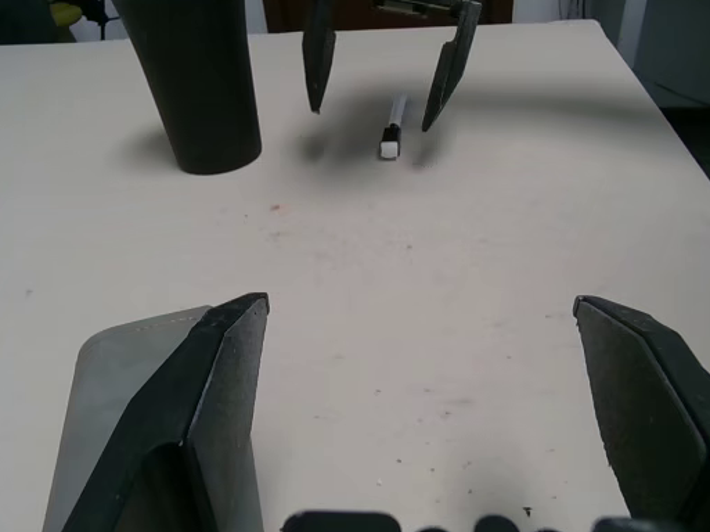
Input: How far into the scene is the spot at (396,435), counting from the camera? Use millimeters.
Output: ~186 mm.
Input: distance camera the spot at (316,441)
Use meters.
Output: ~0.188 m.
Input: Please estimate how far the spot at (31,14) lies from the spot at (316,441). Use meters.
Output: ~1.664 m.
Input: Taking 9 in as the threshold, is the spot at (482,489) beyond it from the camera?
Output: No.
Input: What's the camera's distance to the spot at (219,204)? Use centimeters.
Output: ~32.8 cm.
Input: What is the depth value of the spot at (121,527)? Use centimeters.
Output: ~6.4 cm.
